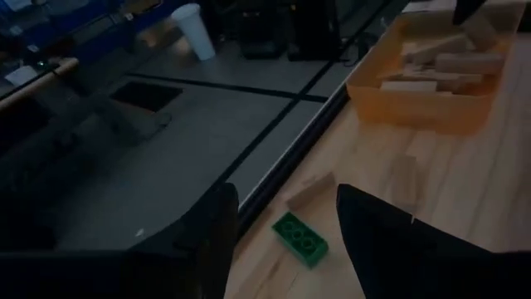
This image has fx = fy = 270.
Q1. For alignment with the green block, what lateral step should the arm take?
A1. My estimate is 1.1 inches to the right.

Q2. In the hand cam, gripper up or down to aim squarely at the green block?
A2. Needs to go down.

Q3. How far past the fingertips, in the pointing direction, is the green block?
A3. Approx. 6.2 inches.

